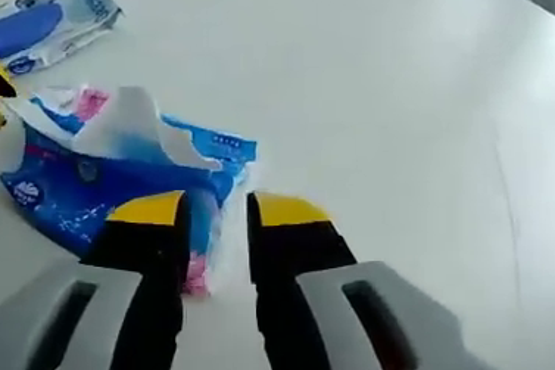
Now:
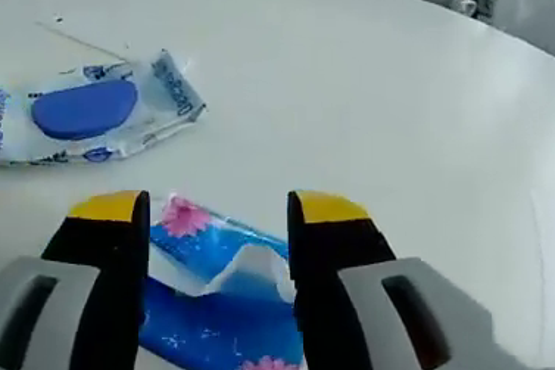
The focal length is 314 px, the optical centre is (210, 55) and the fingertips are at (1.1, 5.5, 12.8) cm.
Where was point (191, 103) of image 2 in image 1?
[107, 9]
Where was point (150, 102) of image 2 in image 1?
[73, 17]
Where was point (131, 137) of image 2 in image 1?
[52, 45]
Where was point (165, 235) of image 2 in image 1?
[76, 121]
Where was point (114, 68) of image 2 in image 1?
out of view
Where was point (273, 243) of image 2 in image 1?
[192, 130]
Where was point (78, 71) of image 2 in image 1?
[11, 4]
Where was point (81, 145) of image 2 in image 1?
[7, 59]
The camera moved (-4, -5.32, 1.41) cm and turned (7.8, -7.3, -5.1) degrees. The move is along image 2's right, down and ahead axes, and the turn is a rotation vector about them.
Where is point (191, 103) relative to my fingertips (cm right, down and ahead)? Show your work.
Same point in image 1: (107, 9)
Lens distortion: small
Without the rotation = (107, 9) rotated by (-7.8, 7.3, 5.1) degrees = (153, 46)
Parallax in y = 46 - 103 = -57 px
Pixels from centre = 46 - 55 = -9 px
Depth = (focal length * move down - pixels from centre * move ahead) / parallax = (314 * (-5.32) - (-9) * 1.41) / (-57) = (-1670.48 - (-12.69)) / (-57) = -1657.79 / (-57) = 29.1 cm
Right of the camera = (x - centre x) * depth / focal length = (191 - 210) * 29.1 / 314 = -1.8 cm
Down from the camera = (y - centre y) * depth / focal length = (103 - 55) * 29.1 / 314 = 4.4 cm
Offset = (right, down, depth) - fingertips = (-1.8, 4.4, 29.1) - (1.1, 5.5, 12.8) = (-2.9, -1.1, 16.3) cm
Would closing now pinch that exact spot? no
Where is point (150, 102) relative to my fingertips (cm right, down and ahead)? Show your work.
Same point in image 1: (73, 17)
Lens distortion: too large to triangulate
Depth by eye: about 29.1 cm
Right of the camera: about -5.7 cm
Down from the camera: about 4.5 cm
Offset = (right, down, depth) - fingertips = (-5.7, 4.5, 29.1) - (1.1, 5.5, 12.8) = (-6.8, -1.0, 16.3) cm
Would closing now pinch that exact spot? no
